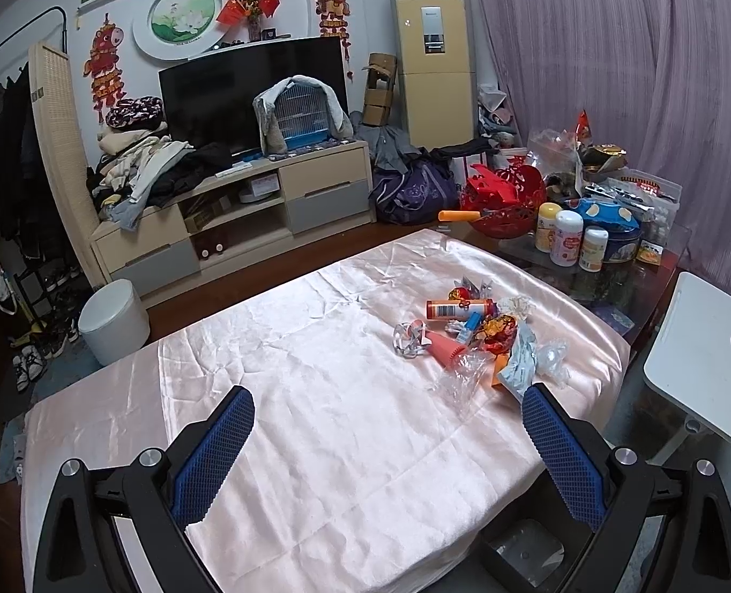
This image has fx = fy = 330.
Compute the depth of point (519, 109) in camera coordinates. Answer: about 173.1 cm
How far are point (265, 476) and point (287, 99) from each other? Answer: about 166.0 cm
Estimate depth: point (243, 452). Answer: about 34.5 cm
Order point (357, 47) and point (287, 99) by distance to the camera: which is closest? Answer: point (287, 99)
Depth-wise, point (134, 293) or point (265, 476): which comes first? Answer: point (265, 476)
i need the depth for point (612, 75) Answer: about 105.7 cm
